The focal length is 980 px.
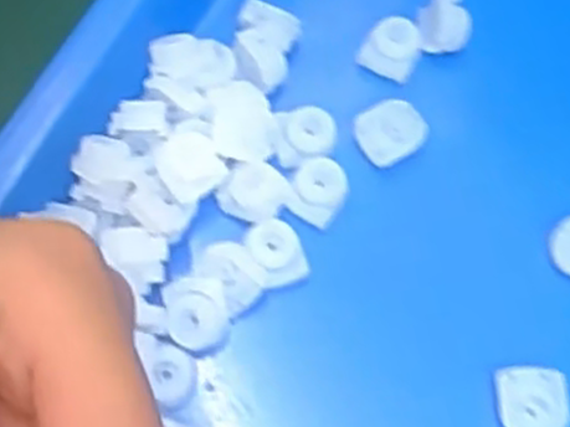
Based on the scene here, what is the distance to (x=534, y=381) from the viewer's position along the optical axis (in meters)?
0.260

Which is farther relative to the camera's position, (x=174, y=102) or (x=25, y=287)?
(x=174, y=102)

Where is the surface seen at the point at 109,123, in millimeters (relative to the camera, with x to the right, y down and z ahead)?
(-49, -25, 267)

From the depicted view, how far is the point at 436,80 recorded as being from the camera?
0.985ft

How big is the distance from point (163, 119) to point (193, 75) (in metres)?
0.017

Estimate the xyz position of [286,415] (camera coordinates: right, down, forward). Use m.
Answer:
(0.000, 0.054, 0.268)

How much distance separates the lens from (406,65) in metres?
0.294

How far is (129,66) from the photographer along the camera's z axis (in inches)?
10.76

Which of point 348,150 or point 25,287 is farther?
point 348,150

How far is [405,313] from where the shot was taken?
282mm

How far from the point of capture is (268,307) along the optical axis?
0.270 m

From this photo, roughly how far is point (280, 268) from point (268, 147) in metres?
0.035

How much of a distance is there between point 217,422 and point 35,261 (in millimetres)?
111

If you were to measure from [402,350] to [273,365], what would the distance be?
0.038 meters

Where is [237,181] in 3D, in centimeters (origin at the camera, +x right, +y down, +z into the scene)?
(-1.3, -0.9, 27.0)

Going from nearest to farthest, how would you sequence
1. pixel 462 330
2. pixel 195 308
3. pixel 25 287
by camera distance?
pixel 25 287 → pixel 195 308 → pixel 462 330

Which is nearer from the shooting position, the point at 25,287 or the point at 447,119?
the point at 25,287

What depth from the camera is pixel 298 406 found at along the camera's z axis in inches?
10.60

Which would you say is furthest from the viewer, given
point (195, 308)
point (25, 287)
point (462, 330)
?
point (462, 330)

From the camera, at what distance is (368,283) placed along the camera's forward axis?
280 millimetres

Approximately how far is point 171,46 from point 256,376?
3.77 inches

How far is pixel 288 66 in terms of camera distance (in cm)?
28.9
